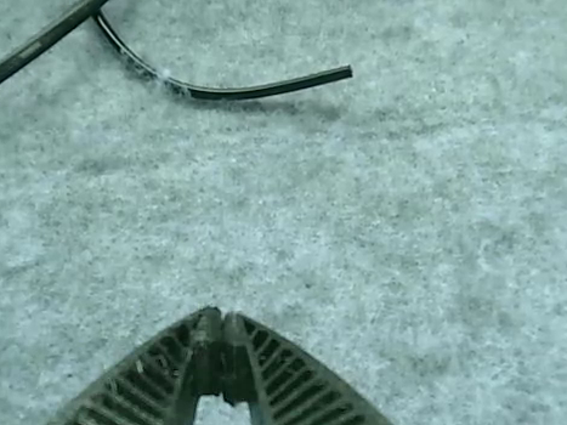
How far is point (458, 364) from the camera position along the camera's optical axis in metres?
0.146

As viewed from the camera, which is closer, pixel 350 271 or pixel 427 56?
pixel 350 271

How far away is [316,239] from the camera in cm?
16.0

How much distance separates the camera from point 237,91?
174mm

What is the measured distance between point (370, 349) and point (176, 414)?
0.071 meters

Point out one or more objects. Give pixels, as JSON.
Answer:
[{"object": "thick black cable", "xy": [22, 55]}]

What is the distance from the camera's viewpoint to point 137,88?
0.179 meters

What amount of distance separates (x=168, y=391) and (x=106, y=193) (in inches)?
3.36

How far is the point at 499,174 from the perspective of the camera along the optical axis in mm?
168

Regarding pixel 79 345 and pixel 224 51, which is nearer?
pixel 79 345

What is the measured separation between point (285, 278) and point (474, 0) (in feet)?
0.388

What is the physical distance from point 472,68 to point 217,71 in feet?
0.273

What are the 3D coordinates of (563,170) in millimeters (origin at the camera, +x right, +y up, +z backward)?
(84, 12, -168)

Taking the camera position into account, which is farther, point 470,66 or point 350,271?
point 470,66

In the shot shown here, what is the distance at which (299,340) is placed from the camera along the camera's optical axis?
5.85 inches

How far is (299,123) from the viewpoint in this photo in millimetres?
174

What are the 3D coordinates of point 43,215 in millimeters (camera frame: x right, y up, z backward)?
(-72, -1, -162)

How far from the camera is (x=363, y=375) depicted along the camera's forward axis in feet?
0.477
